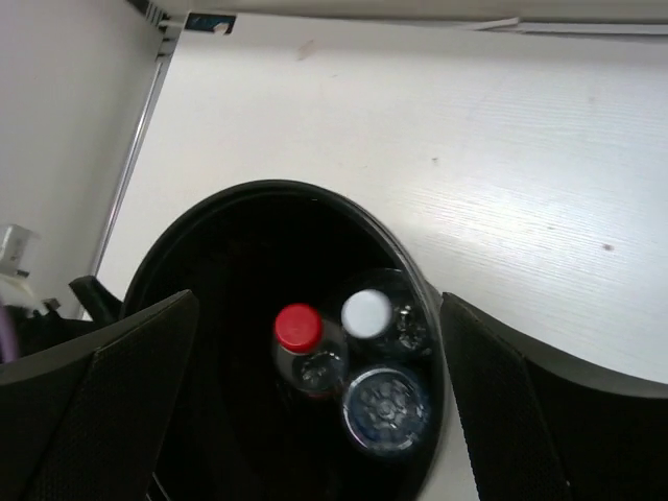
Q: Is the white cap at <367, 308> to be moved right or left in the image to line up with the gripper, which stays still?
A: Left
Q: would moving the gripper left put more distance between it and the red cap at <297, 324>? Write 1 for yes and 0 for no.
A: 0
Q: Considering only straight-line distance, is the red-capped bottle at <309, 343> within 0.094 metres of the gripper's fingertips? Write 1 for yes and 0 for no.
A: 0
